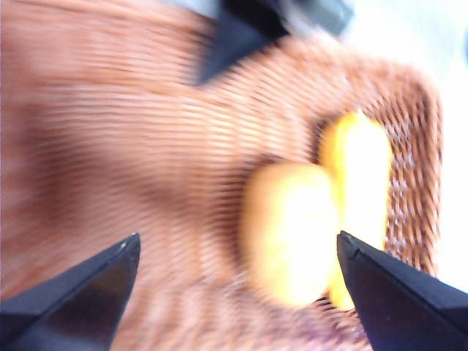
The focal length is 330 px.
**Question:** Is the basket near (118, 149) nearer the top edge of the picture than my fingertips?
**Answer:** yes

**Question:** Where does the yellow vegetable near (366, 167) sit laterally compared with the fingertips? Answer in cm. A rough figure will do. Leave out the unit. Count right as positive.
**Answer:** 9

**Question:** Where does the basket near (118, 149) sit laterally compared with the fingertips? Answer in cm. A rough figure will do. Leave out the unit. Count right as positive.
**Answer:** -7

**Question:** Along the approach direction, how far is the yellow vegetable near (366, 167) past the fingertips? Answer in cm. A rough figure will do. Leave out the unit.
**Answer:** 10

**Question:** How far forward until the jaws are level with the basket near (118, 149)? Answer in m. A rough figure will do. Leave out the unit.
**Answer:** 0.08

